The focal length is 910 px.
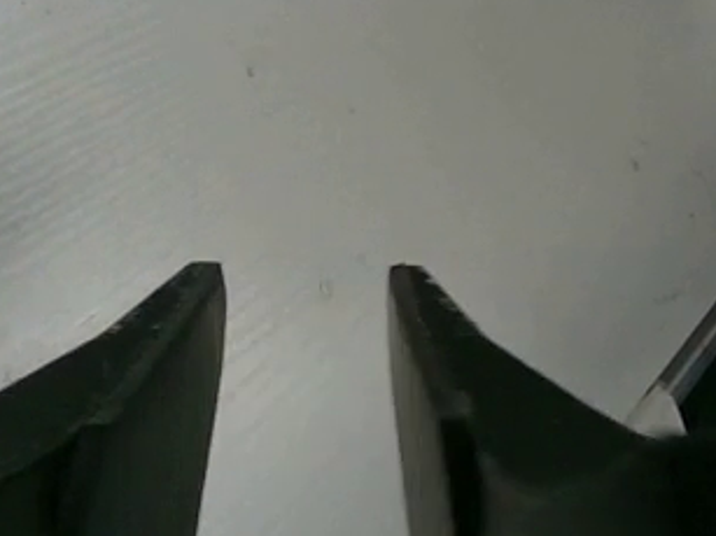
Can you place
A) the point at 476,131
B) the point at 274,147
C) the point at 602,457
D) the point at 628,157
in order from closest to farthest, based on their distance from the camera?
1. the point at 602,457
2. the point at 274,147
3. the point at 476,131
4. the point at 628,157

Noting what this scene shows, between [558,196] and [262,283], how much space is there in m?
0.122

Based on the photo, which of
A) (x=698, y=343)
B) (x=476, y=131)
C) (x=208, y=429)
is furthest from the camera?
(x=698, y=343)

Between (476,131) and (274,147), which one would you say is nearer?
(274,147)

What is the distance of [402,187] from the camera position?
0.261 meters

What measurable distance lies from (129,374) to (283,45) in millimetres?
151

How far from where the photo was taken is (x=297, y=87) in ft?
0.771

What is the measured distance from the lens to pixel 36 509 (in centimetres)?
6.7

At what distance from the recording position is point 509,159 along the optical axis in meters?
0.291

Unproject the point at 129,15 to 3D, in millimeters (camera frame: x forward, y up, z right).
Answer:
(203, 58, -53)

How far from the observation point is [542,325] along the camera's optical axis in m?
0.303

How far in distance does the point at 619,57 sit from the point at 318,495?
0.193 meters

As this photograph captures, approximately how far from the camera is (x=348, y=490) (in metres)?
0.250

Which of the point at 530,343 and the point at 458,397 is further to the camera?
the point at 530,343

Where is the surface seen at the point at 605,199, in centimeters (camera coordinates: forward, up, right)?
(32.4, 2.5, 8.7)

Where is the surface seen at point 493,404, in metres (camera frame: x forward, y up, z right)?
(0.088, -0.013, 0.013)

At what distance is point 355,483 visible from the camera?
0.252m

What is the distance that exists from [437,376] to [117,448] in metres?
0.033

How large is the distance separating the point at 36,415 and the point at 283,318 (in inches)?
5.89

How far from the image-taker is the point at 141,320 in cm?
11.5

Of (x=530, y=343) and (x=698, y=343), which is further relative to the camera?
(x=698, y=343)

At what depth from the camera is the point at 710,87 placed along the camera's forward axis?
0.371 metres

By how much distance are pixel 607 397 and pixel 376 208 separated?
127 millimetres
